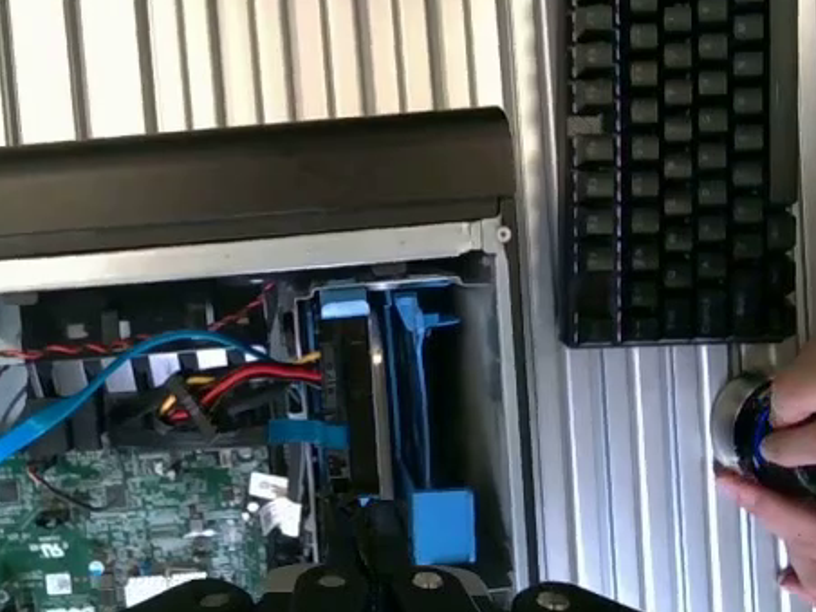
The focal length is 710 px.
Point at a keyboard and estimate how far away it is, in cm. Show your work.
Pixel: (681, 147)
Endpoints: (570, 79), (797, 81)
Size in pixels = √((797 − 570)² + (81 − 79)²) = 227 px
Physical size ≈ 11.9 cm
Depth = focal length × physical size / size in pixels = 710 × 11.9 / 227 = 37.2 cm
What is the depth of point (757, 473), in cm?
38.4
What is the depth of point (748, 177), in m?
0.370
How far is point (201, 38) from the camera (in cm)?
39.8
